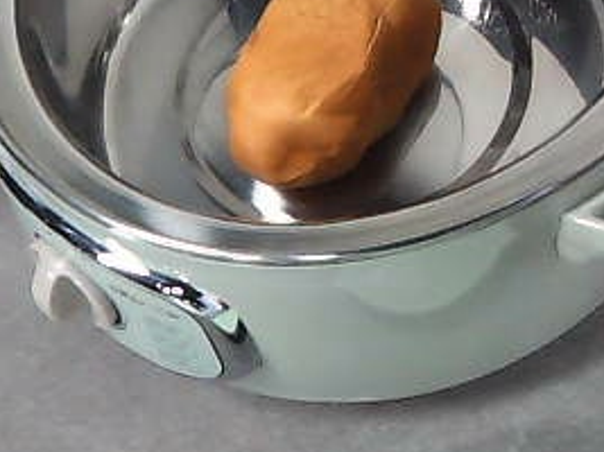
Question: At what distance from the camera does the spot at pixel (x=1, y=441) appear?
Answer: The spot at pixel (x=1, y=441) appears at a camera distance of 40.2 centimetres.

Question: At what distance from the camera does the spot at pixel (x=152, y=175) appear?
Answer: The spot at pixel (x=152, y=175) appears at a camera distance of 40.1 centimetres.

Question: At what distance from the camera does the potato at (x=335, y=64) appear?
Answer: The potato at (x=335, y=64) appears at a camera distance of 34.1 centimetres.

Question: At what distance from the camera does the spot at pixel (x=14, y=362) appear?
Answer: The spot at pixel (x=14, y=362) appears at a camera distance of 41.8 centimetres.

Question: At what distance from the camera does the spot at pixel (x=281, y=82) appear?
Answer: The spot at pixel (x=281, y=82) appears at a camera distance of 34.2 centimetres.

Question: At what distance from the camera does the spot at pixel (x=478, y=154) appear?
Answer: The spot at pixel (x=478, y=154) appears at a camera distance of 38.7 centimetres.

